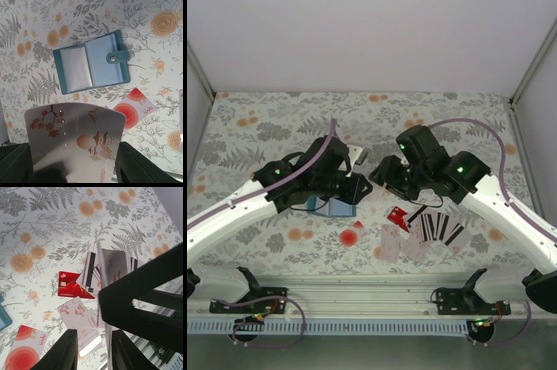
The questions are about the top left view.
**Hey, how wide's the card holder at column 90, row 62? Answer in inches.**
3.9 in

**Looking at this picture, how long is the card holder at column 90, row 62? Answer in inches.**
6.2 in

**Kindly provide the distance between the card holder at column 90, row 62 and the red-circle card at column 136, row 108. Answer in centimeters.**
13.3 cm

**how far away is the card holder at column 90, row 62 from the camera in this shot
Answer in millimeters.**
352 mm

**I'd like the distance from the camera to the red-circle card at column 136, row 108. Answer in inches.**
12.7 in

